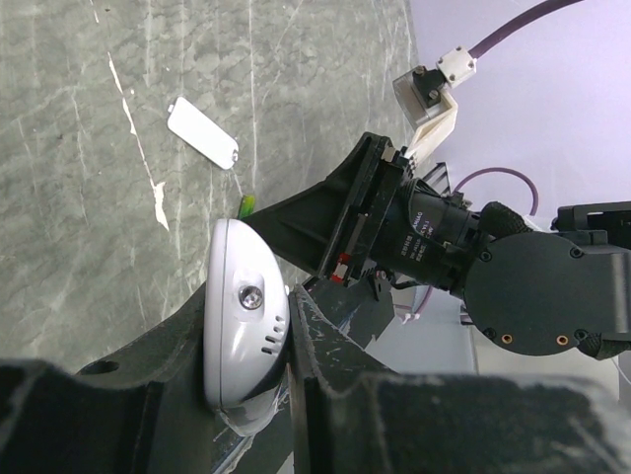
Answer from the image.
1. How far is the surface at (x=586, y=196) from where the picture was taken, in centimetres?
72
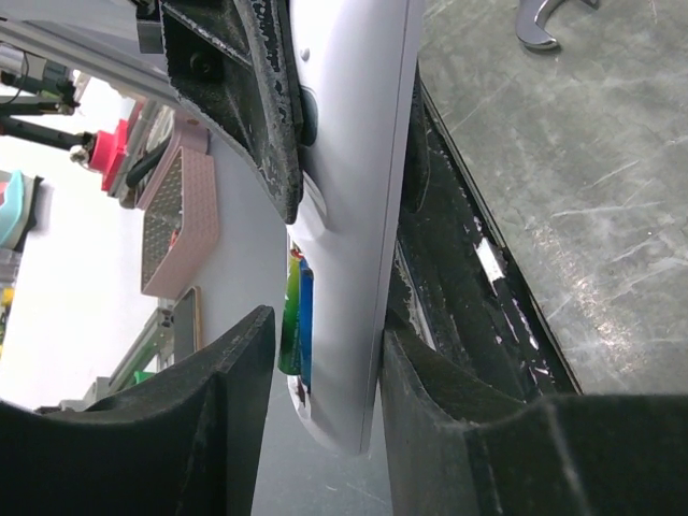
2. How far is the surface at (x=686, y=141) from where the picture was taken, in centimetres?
21
